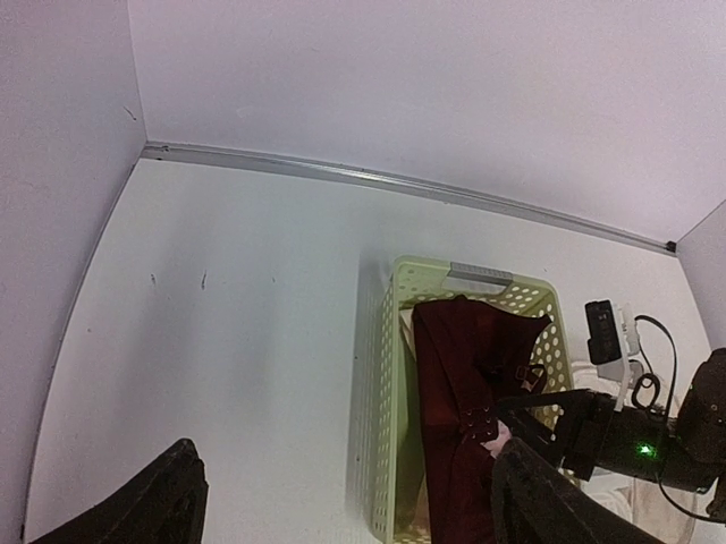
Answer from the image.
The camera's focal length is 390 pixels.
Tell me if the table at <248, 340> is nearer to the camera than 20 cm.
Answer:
no
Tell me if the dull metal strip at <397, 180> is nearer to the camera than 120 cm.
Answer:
yes
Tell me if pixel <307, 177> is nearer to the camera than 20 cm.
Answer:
no
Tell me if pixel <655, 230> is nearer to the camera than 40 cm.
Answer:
no
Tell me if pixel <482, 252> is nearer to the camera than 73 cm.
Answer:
yes
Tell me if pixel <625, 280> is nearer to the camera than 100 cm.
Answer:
yes
